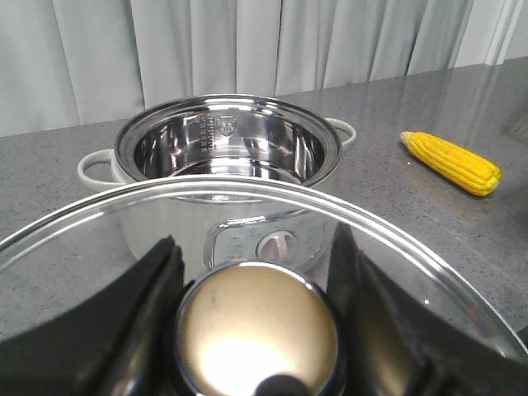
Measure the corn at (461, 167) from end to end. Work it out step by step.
True span ≈ 17.4 cm
Endpoints: (401, 137), (497, 185)
Span in the image = √((497 - 401)² + (185 - 137)²) = 107 px
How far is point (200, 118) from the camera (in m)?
0.515
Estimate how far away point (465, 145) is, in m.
0.730
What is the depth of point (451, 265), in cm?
47.1
